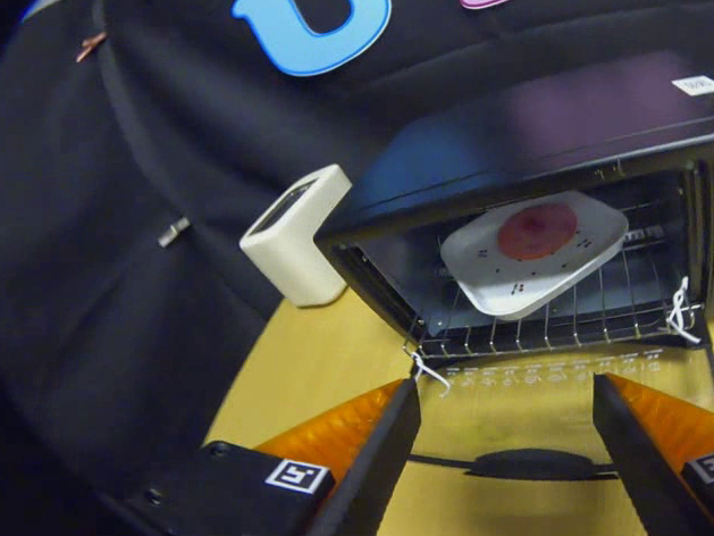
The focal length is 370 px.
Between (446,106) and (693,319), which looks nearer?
(693,319)

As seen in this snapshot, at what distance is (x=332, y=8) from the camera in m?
0.53

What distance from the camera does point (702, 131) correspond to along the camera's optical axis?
0.11m

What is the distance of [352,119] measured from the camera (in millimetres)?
676

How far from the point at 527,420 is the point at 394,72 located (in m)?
0.64

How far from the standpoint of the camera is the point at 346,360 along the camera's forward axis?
1.514ft

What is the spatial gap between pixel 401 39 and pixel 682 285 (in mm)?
614

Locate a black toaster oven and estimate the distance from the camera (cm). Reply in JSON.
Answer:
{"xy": [563, 139], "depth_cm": 17.6}

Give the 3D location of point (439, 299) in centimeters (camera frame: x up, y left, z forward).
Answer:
(-3.5, -7.9, 35.3)

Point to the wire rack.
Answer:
[563,325]

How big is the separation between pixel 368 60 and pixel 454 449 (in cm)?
67.7

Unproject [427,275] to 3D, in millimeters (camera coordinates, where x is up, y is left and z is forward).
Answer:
(-8, -67, 354)

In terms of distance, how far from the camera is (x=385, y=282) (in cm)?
30.5

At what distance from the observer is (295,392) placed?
0.48 metres

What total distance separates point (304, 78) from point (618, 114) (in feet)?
2.10

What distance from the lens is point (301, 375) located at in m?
0.50

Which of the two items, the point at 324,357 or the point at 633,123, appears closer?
the point at 633,123

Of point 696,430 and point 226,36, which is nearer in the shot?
point 696,430

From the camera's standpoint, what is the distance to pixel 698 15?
272mm

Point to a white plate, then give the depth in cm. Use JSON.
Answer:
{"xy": [532, 264], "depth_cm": 26.1}
